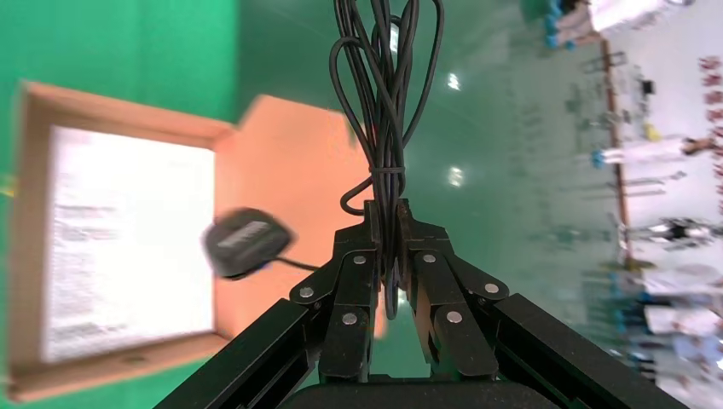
The distance between the lens and the surface at (x=650, y=124) is 3.6m.
The distance between the lens and the surface at (x=685, y=277) is 3.5m.
The distance between the lens and the surface at (x=696, y=172) is 3.5m.
The distance between the lens and the surface at (x=199, y=151) is 0.4m.
The distance between the lens and the surface at (x=155, y=184) is 0.4m.
